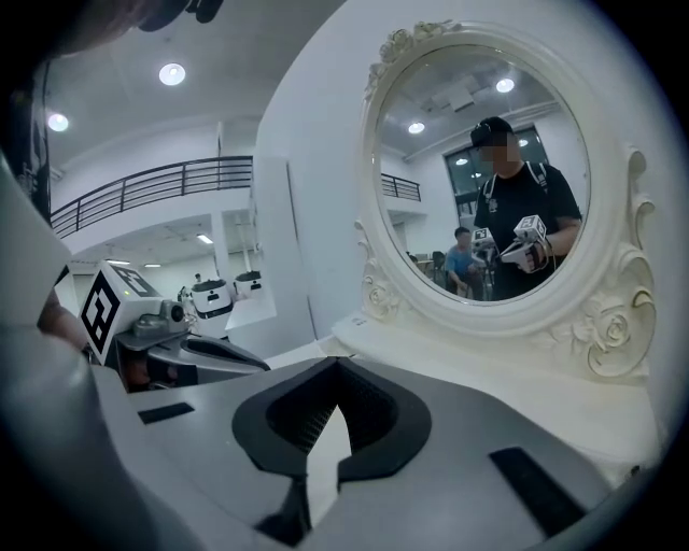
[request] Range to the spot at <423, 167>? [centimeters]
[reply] 31.1 cm
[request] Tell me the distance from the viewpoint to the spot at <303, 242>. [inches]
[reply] 40.6 in
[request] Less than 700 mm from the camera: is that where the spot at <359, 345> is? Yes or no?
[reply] yes
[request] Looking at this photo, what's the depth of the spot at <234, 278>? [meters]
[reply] 2.530 m
